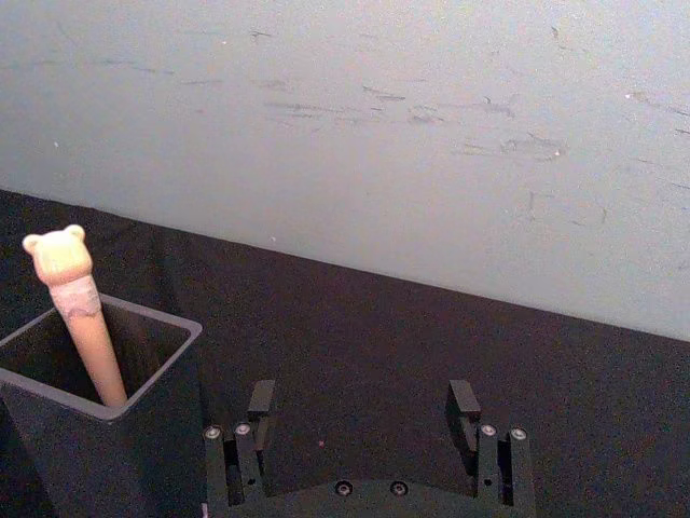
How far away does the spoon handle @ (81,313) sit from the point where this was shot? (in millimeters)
178

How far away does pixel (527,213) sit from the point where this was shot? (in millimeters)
392

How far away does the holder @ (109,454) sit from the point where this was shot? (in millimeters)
150

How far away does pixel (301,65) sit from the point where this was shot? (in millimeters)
388

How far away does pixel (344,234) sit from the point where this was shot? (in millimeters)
456

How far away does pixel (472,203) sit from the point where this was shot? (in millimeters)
402

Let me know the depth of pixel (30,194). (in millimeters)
563

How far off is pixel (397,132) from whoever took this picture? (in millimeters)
392

